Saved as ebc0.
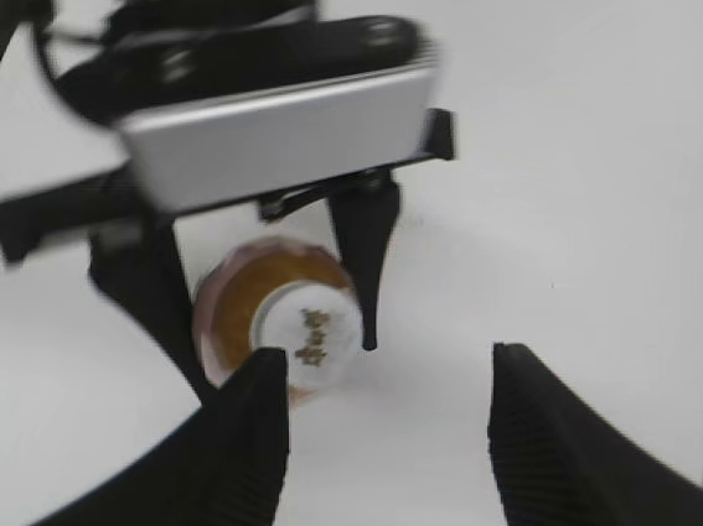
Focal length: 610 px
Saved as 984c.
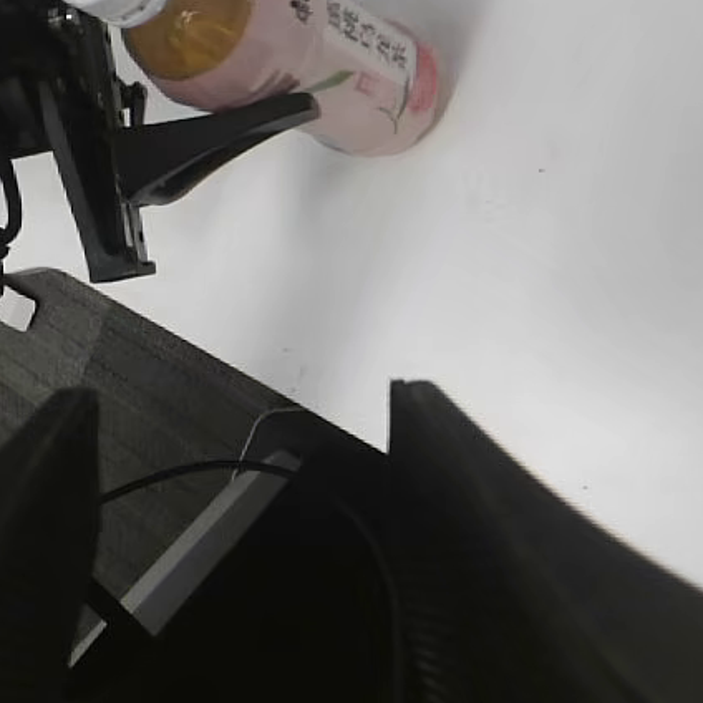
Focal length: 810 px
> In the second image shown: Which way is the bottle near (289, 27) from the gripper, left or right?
right
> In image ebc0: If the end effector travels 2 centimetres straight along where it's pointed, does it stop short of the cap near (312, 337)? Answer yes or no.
yes
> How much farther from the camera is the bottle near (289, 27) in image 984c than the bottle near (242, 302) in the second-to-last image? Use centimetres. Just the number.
7.3
